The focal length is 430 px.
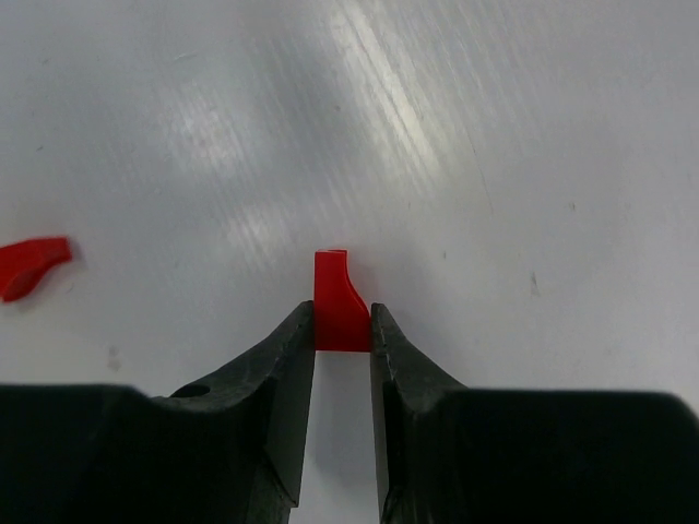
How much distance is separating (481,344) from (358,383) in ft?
0.15

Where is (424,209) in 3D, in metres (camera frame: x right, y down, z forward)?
(0.023, -0.018, 0.152)

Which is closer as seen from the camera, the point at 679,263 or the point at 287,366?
the point at 287,366

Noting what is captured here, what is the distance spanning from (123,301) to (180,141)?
0.209 ft

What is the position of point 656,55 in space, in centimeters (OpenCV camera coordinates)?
(10.1, -6.9, 14.3)

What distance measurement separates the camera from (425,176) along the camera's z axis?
0.15 meters

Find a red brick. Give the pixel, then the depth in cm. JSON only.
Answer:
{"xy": [340, 293], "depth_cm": 14.4}

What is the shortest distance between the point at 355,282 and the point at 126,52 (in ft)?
0.38

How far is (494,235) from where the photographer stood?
0.15 meters

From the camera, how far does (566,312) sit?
0.504 feet

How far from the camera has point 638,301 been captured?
152 millimetres

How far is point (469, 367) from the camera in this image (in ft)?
0.52

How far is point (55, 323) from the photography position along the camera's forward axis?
16.3 centimetres

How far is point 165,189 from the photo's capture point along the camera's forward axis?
0.15 m

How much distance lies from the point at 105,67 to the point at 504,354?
0.18 metres

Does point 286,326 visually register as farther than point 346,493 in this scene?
No

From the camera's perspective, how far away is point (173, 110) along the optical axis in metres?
0.15

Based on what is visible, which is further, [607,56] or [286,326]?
[607,56]
